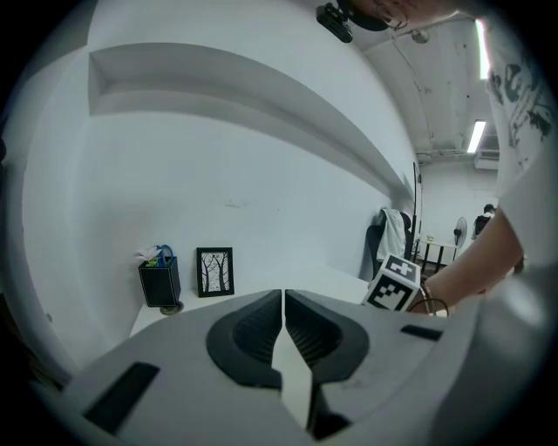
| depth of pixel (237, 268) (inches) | 17.5 |
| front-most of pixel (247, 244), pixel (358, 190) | pixel (247, 244) |
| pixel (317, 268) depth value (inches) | 25.7 |
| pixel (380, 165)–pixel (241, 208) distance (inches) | 44.5 |
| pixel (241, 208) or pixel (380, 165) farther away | pixel (380, 165) |
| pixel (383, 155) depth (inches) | 28.0 |
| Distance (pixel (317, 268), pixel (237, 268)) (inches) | 16.3 |
